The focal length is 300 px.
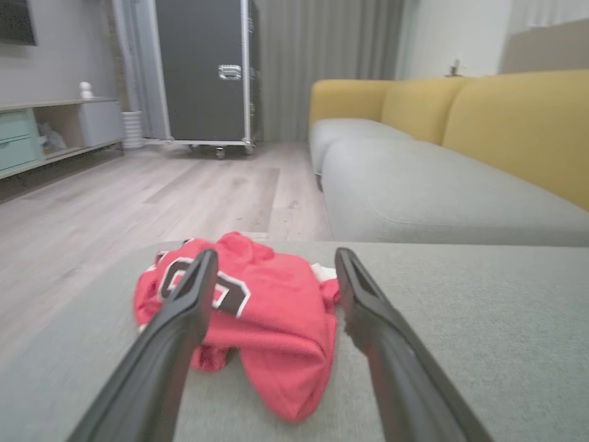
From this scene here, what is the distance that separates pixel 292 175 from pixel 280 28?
1.940 meters

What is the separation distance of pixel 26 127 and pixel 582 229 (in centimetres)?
241.5

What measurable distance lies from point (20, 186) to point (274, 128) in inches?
97.90

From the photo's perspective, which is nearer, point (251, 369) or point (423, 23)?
point (251, 369)

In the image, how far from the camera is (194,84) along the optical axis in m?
2.348

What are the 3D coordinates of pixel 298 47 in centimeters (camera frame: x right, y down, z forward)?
(4.0, -183.6, 323.7)

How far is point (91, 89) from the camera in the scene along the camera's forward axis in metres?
2.570

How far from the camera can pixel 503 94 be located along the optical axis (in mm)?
1181

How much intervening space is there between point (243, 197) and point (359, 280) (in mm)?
1677

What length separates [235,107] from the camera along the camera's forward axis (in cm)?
242.7

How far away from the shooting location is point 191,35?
2217 millimetres

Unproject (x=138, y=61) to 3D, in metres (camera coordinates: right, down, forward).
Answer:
(-1.678, -1.733, 3.163)

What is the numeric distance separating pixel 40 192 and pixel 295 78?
104.77 inches

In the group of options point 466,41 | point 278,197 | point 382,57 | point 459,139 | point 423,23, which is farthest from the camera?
point 382,57

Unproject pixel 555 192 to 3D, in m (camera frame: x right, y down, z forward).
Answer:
(0.748, -0.082, 0.886)

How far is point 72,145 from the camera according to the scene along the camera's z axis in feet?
6.950

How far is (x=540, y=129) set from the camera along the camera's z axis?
3.188 feet

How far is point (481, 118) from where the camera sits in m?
1.289

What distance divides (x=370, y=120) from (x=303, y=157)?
0.632 meters

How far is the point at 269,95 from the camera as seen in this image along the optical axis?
3.411 m

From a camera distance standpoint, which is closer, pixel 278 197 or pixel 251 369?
pixel 251 369

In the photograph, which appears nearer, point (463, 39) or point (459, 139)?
point (459, 139)

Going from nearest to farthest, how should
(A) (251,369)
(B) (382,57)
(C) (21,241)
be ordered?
(A) (251,369)
(C) (21,241)
(B) (382,57)
